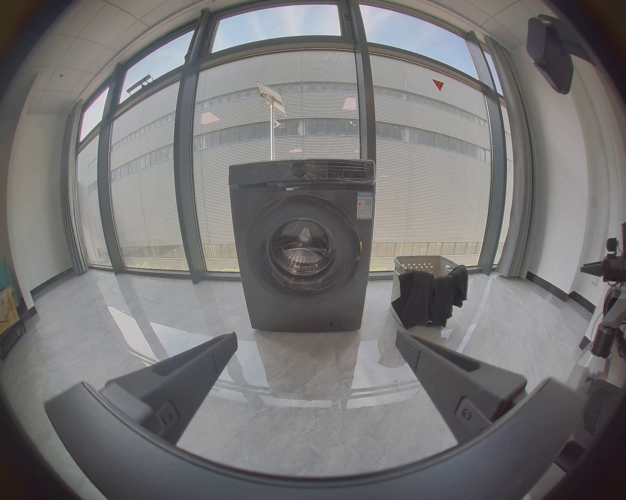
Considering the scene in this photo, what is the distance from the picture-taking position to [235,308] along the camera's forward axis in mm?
1062

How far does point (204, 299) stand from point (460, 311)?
1.864 meters

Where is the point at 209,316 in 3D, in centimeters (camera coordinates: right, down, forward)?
(-67.3, 43.6, 96.0)

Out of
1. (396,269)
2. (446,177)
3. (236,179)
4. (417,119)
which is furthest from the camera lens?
(446,177)

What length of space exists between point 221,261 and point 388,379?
4.991ft

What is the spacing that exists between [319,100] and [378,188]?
845mm

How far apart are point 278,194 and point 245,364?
0.762 m

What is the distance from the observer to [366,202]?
25.43 inches

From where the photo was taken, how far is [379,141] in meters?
1.131

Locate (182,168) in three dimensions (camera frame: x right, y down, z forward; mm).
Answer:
(-1061, -666, 1092)

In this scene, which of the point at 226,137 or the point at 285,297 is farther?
the point at 226,137

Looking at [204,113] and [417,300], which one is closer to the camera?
[417,300]

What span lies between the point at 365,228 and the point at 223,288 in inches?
48.51

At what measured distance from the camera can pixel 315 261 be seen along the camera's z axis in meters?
0.742

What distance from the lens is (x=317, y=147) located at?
3.788 ft

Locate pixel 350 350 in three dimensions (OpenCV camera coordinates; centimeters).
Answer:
(18.3, 48.9, 73.7)

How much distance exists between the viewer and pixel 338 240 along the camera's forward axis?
70.2 centimetres

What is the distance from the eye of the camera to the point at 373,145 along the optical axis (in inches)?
40.04

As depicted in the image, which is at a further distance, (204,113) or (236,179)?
(204,113)

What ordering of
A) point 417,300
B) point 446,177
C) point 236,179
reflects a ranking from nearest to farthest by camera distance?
point 236,179 → point 417,300 → point 446,177

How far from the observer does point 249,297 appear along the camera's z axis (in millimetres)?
787

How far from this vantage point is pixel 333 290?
767 millimetres

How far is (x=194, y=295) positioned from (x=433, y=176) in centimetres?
223.8
